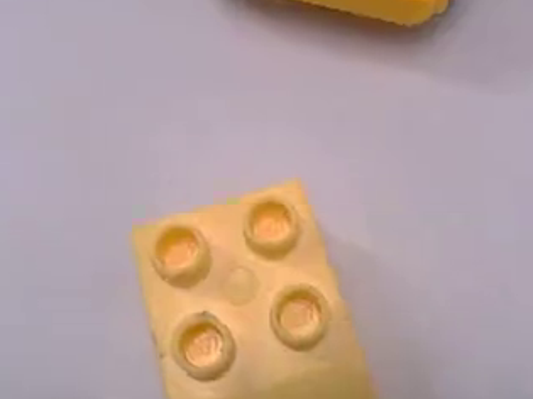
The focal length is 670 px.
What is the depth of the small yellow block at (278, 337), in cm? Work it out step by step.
True size ~ 3.1 cm
Edges: (163, 374), (349, 315)
Apparent size = sqrt((349 - 163)**2 + (374 - 315)**2) = 195 px
Depth = focal length * true size / apparent size = 670 * 3.1 / 195 = 10.7 cm
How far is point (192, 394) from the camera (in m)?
0.103
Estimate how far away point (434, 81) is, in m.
0.149
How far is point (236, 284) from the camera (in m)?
0.111
